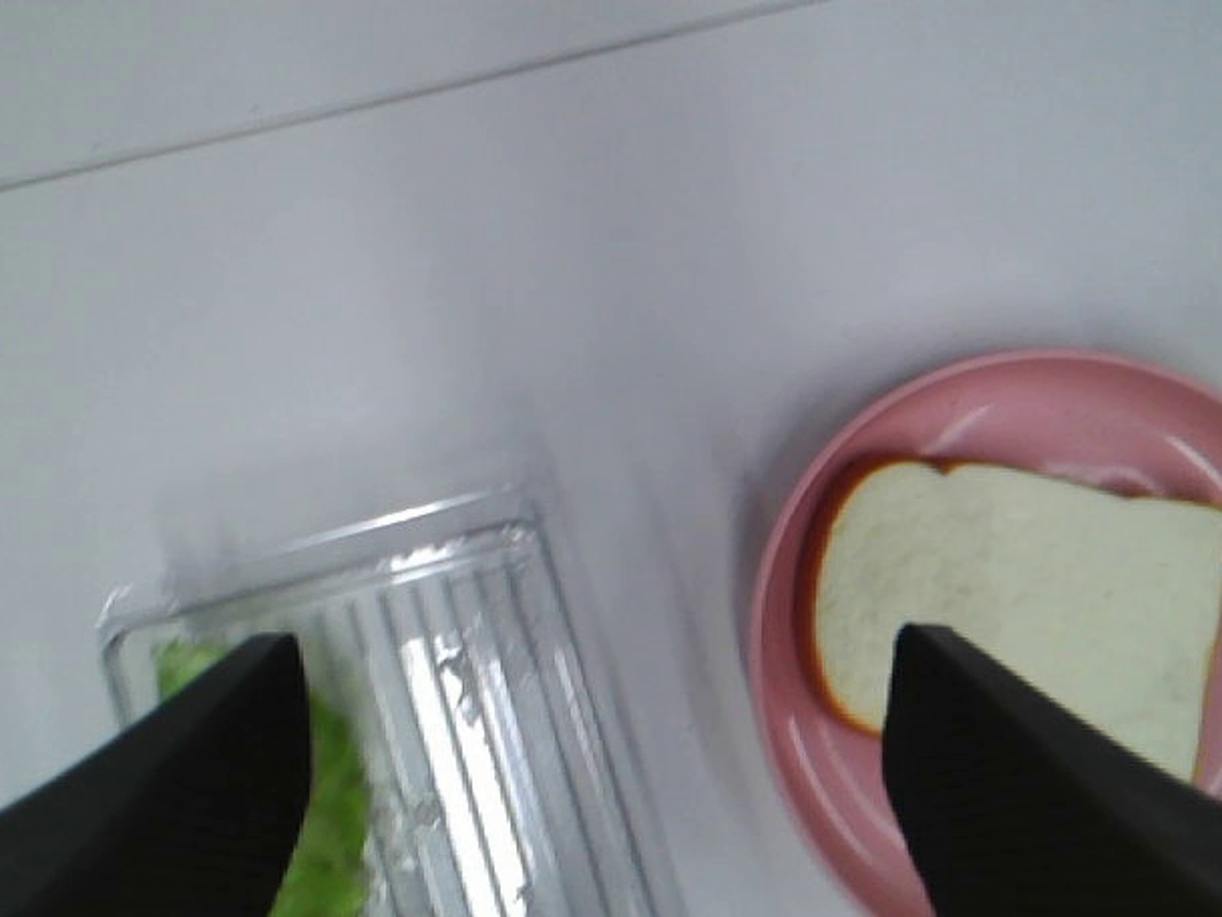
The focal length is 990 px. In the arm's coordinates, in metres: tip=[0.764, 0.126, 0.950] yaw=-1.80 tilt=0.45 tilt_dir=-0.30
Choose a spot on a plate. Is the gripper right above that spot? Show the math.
Plate: pixel (788, 646)
Spot straight below the gripper: (558, 584)
Gap right in the image ≈ 0.077 m
Gap up in the image ≈ -0.019 m
Image right, in the arm's axes = (cos(yaw), sin(yaw)) = (cos(-1.80), sin(-1.80)) = (-0.227, -0.974)
Image up, in the arm's axes = (-sin(yaw), cos(yaw)) = (0.974, -0.227)
Move = gap right · image right + gap up · image up = 0.077 · (-0.227, -0.974) + (-0.019) · (0.974, -0.227) = (-0.036, -0.071) m
New position = tip + move = (0.764, 0.126) + (-0.036, -0.071) = (0.728, 0.055) m
Distance to move = √((-0.036)² + (-0.071)²) = 0.080 m
Lined up (within 0.02 m)? 0.080 ≥ 0.02, so no
